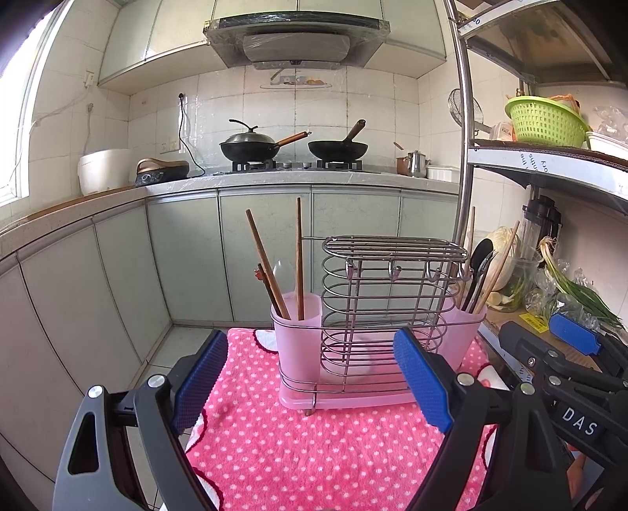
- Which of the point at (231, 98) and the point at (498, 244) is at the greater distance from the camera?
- The point at (231, 98).
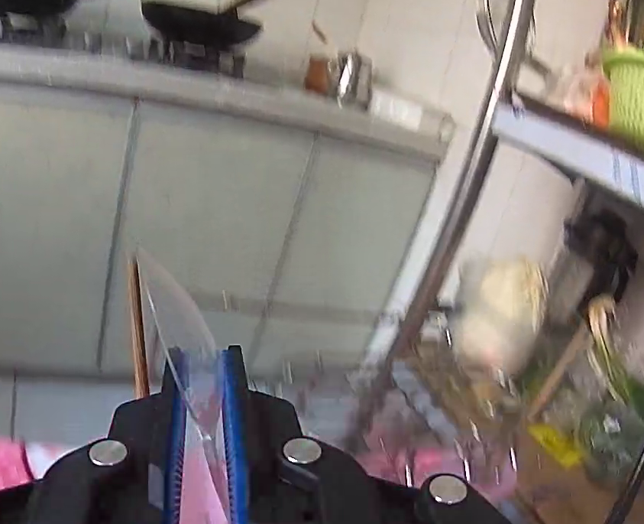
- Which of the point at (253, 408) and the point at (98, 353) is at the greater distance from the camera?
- The point at (98, 353).
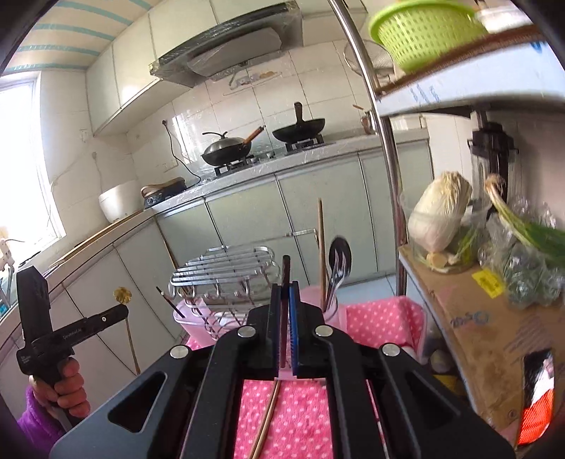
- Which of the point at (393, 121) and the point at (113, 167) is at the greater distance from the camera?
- The point at (113, 167).
